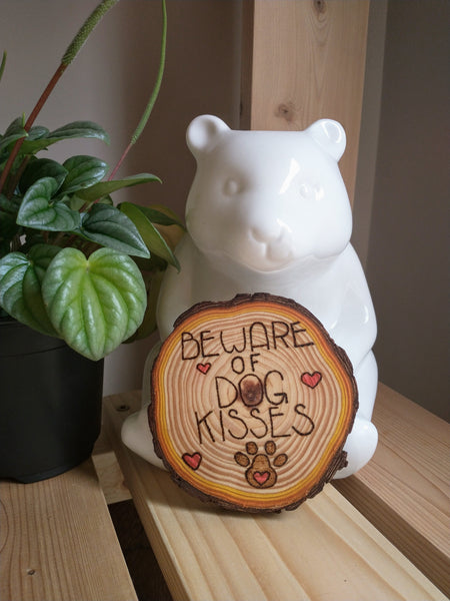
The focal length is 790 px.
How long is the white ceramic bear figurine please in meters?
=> My estimate is 0.18 m.
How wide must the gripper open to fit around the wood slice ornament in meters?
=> My estimate is 0.10 m.
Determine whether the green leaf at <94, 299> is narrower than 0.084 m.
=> yes
